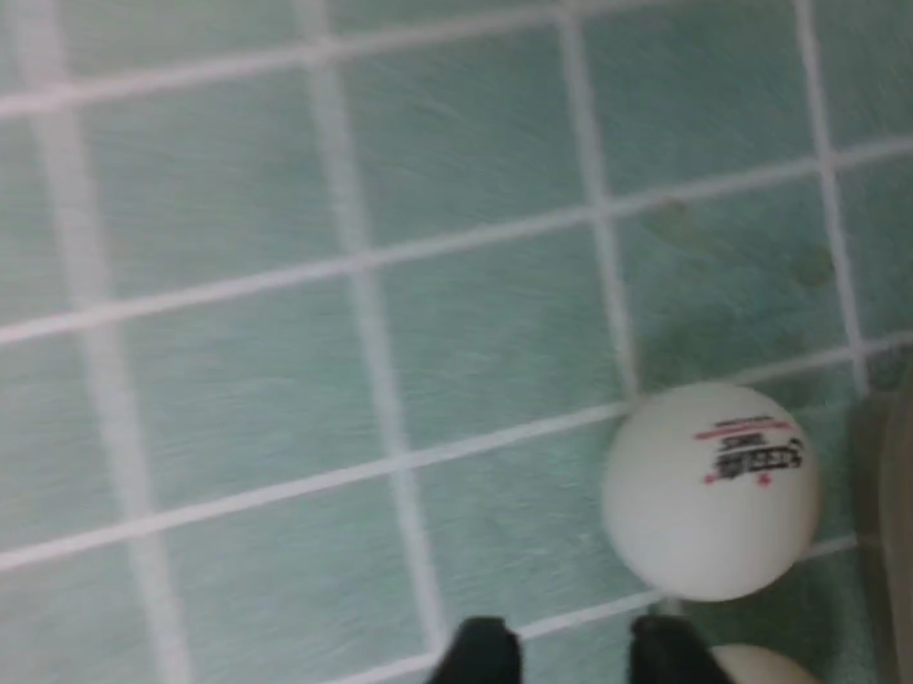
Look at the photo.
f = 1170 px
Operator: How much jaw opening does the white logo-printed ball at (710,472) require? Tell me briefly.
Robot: The real-world width of the white logo-printed ball at (710,472) is close to 40 mm.
